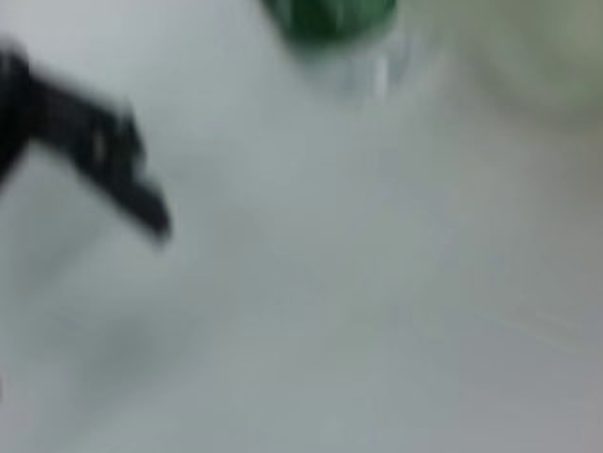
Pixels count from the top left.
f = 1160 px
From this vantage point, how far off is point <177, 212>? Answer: ~45.9 centimeters
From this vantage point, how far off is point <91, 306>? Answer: ~44.5 centimeters
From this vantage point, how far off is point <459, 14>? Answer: ~39.8 centimeters
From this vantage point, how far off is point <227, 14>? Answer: ~52.7 centimeters
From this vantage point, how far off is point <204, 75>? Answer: ~50.6 centimeters
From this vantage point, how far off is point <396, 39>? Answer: ~44.7 centimeters
